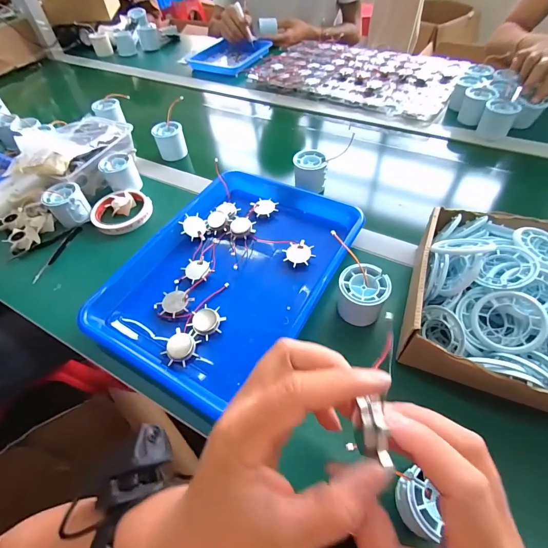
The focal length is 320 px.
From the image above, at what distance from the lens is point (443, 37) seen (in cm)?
210.7

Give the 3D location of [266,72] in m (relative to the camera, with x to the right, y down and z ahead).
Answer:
(-0.018, -0.493, 0.781)

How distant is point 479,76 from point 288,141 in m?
0.650

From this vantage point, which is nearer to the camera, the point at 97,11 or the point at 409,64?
the point at 409,64

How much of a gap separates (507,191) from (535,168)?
9.9 centimetres

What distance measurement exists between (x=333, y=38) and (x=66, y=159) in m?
0.803

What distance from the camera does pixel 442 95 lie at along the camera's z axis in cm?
67.7

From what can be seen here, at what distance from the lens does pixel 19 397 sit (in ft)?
2.333

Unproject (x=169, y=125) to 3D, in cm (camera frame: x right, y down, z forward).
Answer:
(-19.9, -28.2, 60.7)

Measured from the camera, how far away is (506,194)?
3.321 ft

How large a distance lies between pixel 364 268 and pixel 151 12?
1.820m

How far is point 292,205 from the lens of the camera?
1.634 ft

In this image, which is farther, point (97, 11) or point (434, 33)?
point (434, 33)

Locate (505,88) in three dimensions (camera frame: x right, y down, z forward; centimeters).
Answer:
(43.4, -34.8, 60.2)

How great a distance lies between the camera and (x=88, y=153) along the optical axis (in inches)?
20.57

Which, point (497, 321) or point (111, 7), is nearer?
point (497, 321)

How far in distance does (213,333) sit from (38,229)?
13.69 inches

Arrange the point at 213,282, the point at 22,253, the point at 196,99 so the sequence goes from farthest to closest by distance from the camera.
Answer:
1. the point at 196,99
2. the point at 22,253
3. the point at 213,282

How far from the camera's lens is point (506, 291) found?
0.979 ft

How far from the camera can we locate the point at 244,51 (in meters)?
0.941

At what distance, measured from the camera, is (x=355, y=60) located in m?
0.794

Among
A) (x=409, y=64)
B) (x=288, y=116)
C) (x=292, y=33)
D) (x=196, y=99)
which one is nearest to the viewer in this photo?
(x=409, y=64)

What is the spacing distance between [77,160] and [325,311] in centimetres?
45.8
